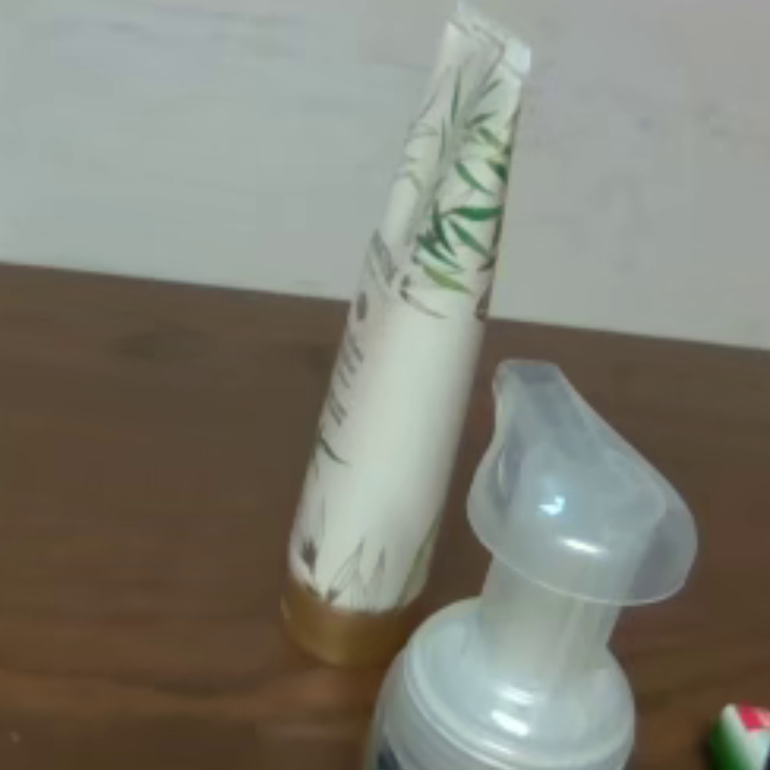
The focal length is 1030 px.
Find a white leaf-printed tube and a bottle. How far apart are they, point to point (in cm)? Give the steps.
White leaf-printed tube: pixel (392, 418), depth: about 30.3 cm
Bottle: pixel (503, 711), depth: about 16.6 cm
Offset in the image plane: about 4.9 cm
Depth offset = 30.3 - 16.6 = 13.7 cm
Distance = sqrt(offset in the image plane^2 + depth offset^2) = sqrt(4.9^2 + 13.7^2) = 14.5 cm
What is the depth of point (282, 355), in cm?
55.1
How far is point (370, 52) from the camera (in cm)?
55.2
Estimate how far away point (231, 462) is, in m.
0.45
